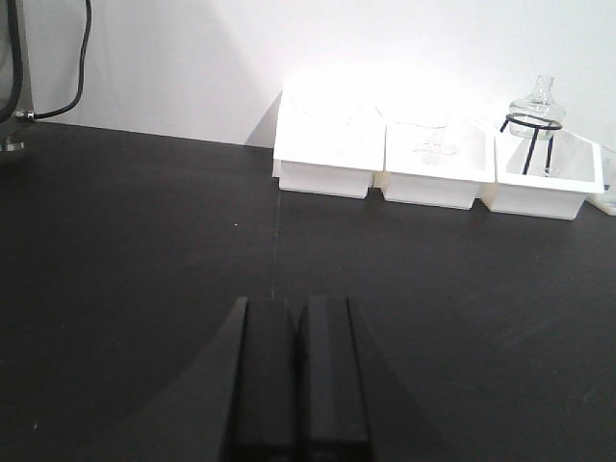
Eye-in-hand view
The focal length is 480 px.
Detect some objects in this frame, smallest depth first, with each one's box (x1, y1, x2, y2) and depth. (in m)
1. white plastic bin: [378, 116, 495, 210]; 0.702 m
2. clear glass bottle: [509, 75, 566, 141]; 0.708 m
3. white plastic bin: [482, 130, 603, 219]; 0.727 m
4. white plastic bin: [587, 147, 616, 216]; 0.779 m
5. white plastic bin: [272, 88, 385, 198]; 0.828 m

